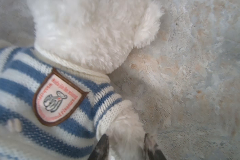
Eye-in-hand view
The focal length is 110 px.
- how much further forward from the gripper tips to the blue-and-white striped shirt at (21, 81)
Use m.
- 0.023 m
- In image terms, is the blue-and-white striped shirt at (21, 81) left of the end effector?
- yes
